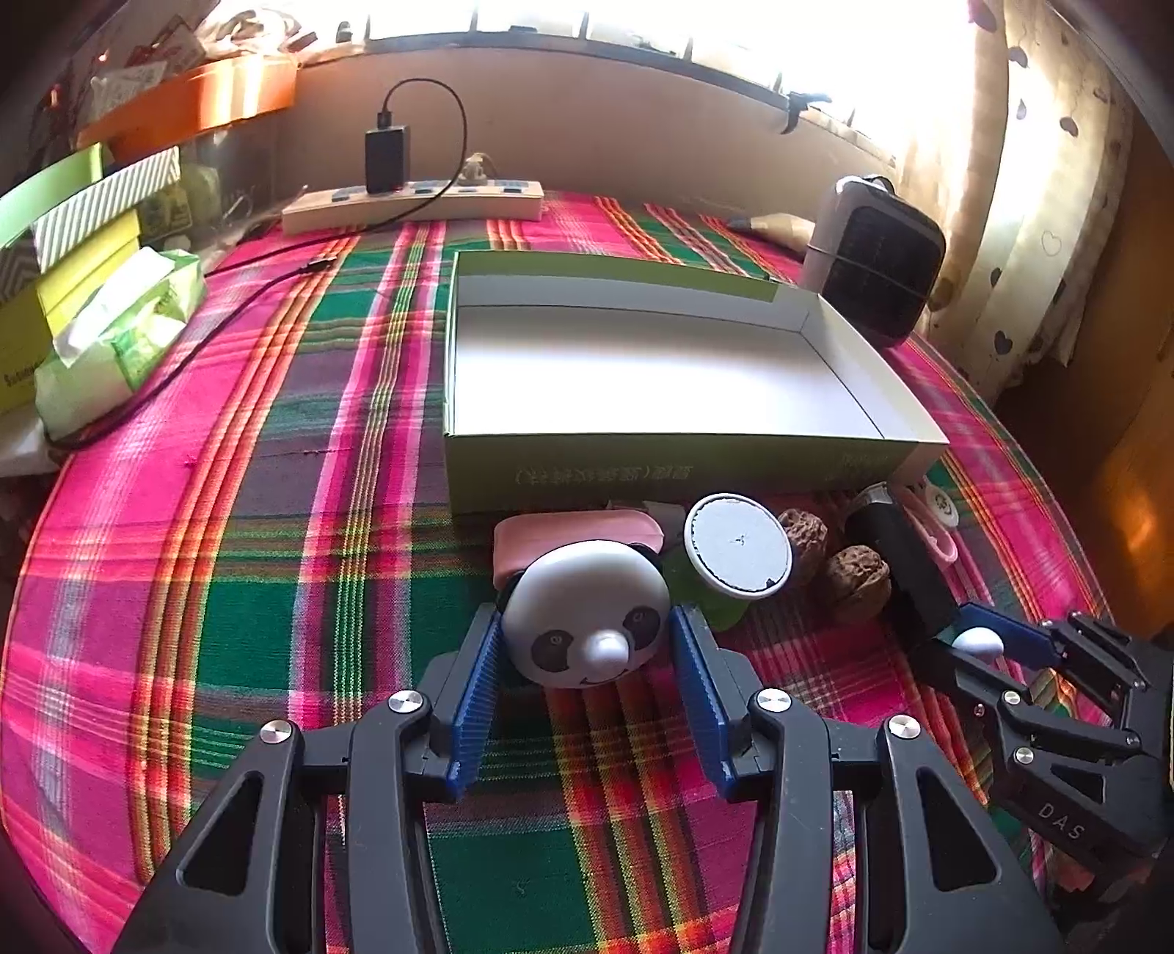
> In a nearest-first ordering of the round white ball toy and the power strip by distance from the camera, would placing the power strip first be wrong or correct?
wrong
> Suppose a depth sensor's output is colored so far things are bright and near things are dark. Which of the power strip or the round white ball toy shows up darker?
the round white ball toy
